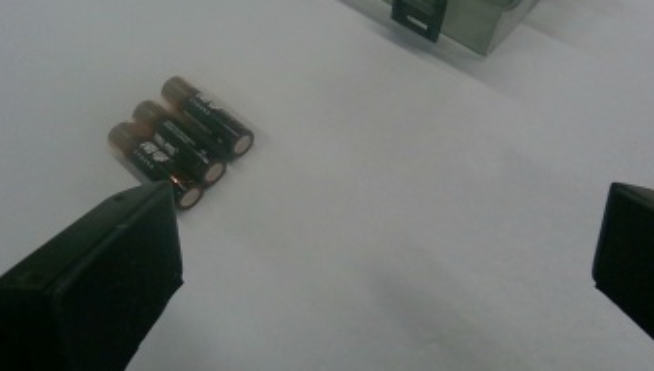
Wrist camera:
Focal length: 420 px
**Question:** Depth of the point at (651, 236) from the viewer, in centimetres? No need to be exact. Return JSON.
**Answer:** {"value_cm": 8}

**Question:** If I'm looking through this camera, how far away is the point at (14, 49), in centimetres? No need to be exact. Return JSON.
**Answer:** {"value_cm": 23}

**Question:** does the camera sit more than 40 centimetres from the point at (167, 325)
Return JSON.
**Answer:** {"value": false}

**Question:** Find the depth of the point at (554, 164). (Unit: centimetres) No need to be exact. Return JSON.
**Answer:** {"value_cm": 18}

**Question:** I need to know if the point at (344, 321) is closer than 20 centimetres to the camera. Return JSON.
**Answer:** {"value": true}

